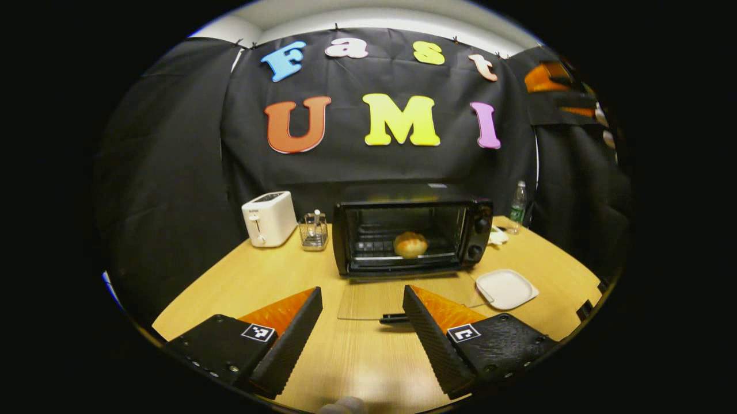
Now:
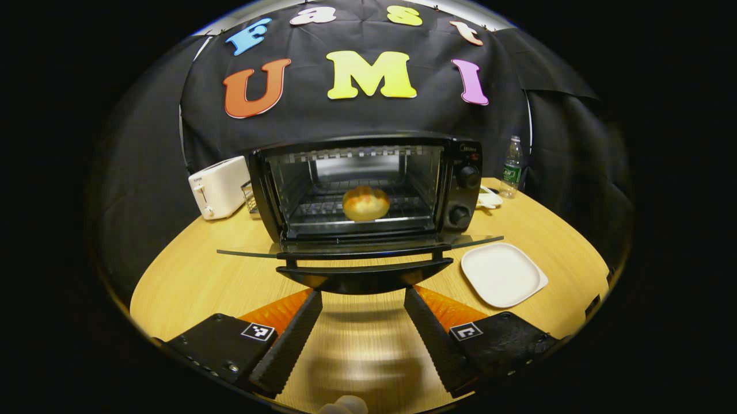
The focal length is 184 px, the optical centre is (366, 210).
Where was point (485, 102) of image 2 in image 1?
[497, 146]
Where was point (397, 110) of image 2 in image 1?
[423, 157]
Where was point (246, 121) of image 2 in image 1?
[289, 156]
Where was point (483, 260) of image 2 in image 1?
[492, 280]
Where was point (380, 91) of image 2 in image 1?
[409, 138]
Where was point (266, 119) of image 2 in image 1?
[308, 156]
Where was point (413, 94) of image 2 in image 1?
[437, 142]
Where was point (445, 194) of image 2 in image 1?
[466, 238]
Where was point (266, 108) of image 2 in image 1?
[309, 147]
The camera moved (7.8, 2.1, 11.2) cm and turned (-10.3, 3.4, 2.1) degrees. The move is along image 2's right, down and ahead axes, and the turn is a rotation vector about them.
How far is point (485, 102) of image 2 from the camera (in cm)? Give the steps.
Match in image 1: (497, 146)
Lens distortion: too large to triangulate
Depth by eye ~ 53.2 cm
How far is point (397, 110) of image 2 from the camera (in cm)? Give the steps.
Match in image 1: (423, 157)
Lens distortion: too large to triangulate
Depth by eye ~ 55.2 cm
